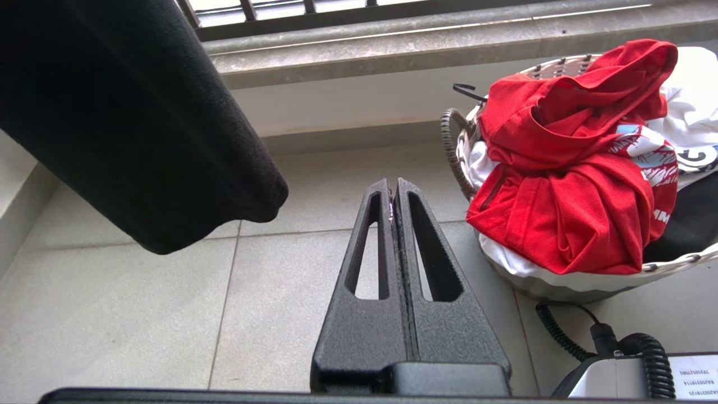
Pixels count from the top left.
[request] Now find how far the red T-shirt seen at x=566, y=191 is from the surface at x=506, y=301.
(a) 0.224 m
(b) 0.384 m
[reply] b
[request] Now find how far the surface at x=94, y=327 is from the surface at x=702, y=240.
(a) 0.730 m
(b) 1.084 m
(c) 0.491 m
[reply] b
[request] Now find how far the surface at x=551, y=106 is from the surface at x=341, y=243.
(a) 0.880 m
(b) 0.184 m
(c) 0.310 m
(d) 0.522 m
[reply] d
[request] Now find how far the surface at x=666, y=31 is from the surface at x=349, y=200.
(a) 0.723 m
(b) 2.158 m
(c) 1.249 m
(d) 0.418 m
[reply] a
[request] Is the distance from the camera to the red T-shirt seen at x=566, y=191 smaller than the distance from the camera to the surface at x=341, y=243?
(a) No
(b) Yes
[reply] b
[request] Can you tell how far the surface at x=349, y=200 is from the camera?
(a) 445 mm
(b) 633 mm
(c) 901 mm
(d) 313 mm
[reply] c
